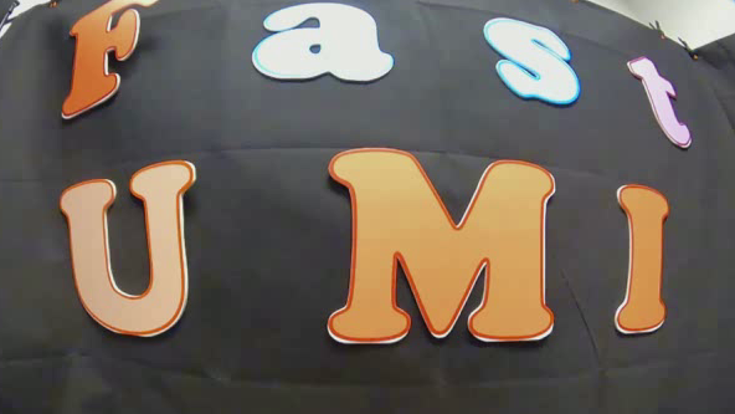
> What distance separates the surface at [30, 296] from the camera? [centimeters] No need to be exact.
Close to 49 cm.
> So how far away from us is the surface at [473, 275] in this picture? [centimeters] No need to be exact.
About 58 cm from the camera.
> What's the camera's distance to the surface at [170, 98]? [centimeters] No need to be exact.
Its depth is about 61 cm.
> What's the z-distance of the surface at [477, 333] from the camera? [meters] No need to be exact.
I'd say 0.55 m.
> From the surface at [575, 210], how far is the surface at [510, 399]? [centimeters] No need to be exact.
Somewhere around 35 cm.
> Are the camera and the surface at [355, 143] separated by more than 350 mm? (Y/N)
Y
